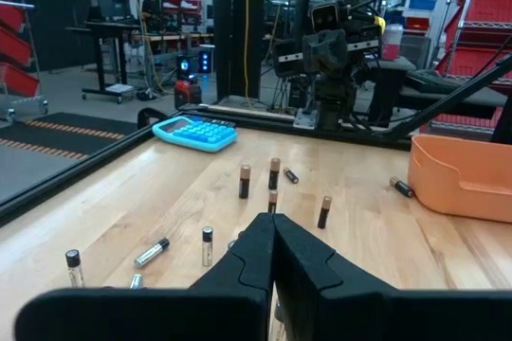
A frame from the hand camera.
The fingertips lie closer to one of the small dark-and-silver battery located at 206,231 and the small dark-tipped battery located at 326,203: the small dark-and-silver battery.
